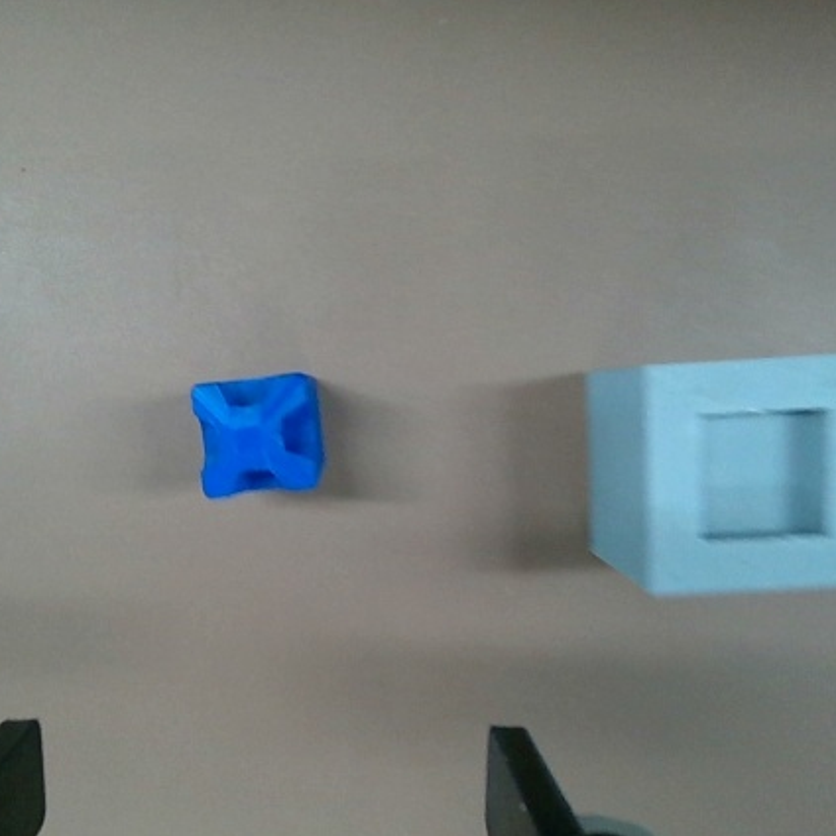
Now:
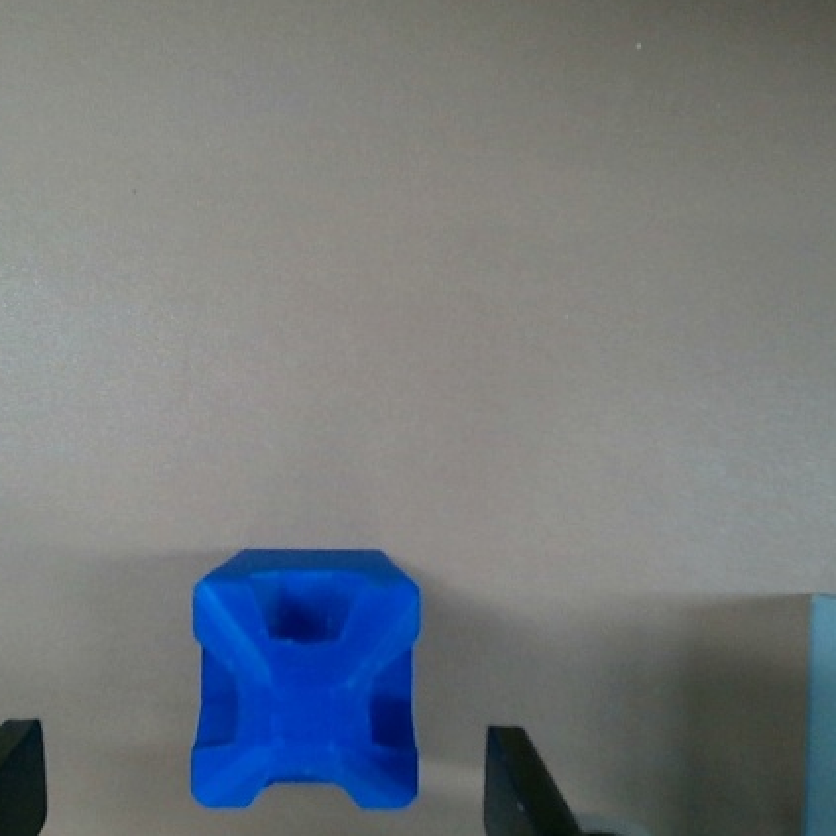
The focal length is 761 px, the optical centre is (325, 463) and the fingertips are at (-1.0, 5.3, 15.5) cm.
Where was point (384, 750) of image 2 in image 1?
[293, 455]
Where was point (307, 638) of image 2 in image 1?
[247, 404]
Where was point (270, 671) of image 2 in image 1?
[230, 421]
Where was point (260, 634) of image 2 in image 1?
[224, 406]
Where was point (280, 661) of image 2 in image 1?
[235, 416]
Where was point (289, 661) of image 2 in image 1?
[239, 416]
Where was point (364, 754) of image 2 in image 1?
[282, 457]
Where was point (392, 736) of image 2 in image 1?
[296, 448]
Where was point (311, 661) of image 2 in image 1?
[250, 414]
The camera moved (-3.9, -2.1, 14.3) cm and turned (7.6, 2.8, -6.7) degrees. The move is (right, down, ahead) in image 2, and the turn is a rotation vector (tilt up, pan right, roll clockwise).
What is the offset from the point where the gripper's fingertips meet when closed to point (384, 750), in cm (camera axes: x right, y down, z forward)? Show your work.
Match in image 1: (293, 455)
Lens distortion: small
Without the rotation = (293, 455) rotated by (-7.6, -2.8, 6.7) degrees = (251, 550)
Disparity in y = 550 − 750 = -200 px
Pixels from centre = 550 − 463 = 87 px
Depth = (focal length × move down − pixels from centre × move ahead) / disparity = (761 × (-2.1) − 87 × 14.3) / (-200) = (-1598.1 − 1244.1) / (-200) = -2842.2 / (-200) = 14.2 cm
Right of the camera = (x − centre x) × depth / focal length = (384 − 325) × 14.2 / 761 = 1.1 cm
Down from the camera = (y − centre y) × depth / focal length = (750 − 463) × 14.2 / 761 = 5.4 cm
From the fingertips = (right, down, depth) − fingertips = (1.1, 5.4, 14.2) − (-1.0, 5.3, 15.5) = (2.1, 0.1, -1.3) cm
Between the fingers? maybe
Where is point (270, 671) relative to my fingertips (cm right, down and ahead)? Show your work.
Match in image 1: (230, 421)
Lens distortion: small
Without the rotation = (230, 421) rotated by (-7.6, -2.8, 6.7) degrees = (192, 509)
Disparity in y = 509 − 671 = -162 px
Pixels from centre = 509 − 463 = 46 px
Depth = (focal length × move down − pixels from centre × move ahead) / disparity = (761 × (-2.1) − 46 × 14.3) / (-162) = (-1598.1 − 657.8) / (-162) = -2255.9 / (-162) = 13.9 cm
Right of the camera = (x − centre x) × depth / focal length = (270 − 325) × 13.9 / 761 = -1.0 cm
Down from the camera = (y − centre y) × depth / focal length = (671 − 463) × 13.9 / 761 = 3.8 cm
From the fingertips = (right, down, depth) − fingertips = (-1.0, 3.8, 13.9) − (-1.0, 5.3, 15.5) = (0.0, -1.5, -1.6) cm
Between the fingers? maybe
